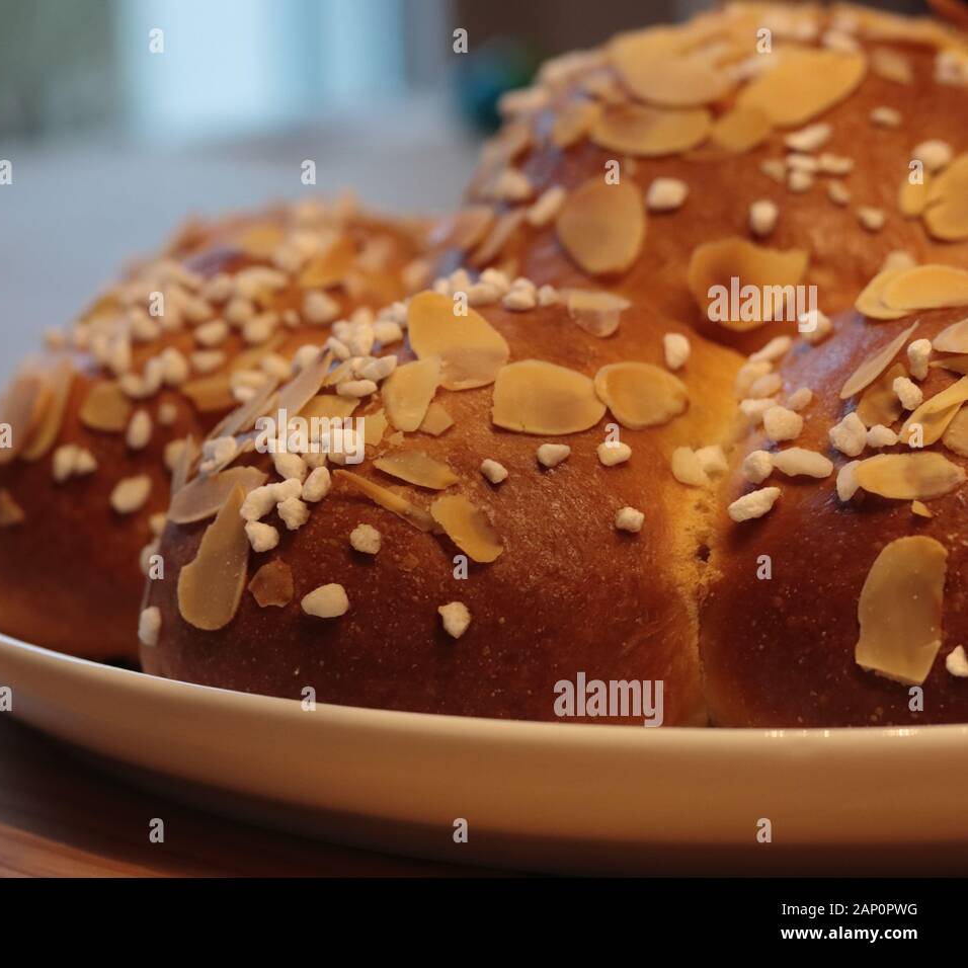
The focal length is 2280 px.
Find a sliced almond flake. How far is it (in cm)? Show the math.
Position in the image: (902, 610)
Endpoints: (890, 677), (915, 535)
Apparent size = √((915 − 890)² + (677 − 535)²) = 144 px
Actual size ≈ 1.7 cm
Distance = focal length × actual size / apparent size = 2280 × 1.7 / 144 = 26.9 cm
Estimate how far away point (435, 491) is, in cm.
28.5
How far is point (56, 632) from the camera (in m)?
0.345
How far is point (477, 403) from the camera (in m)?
0.293
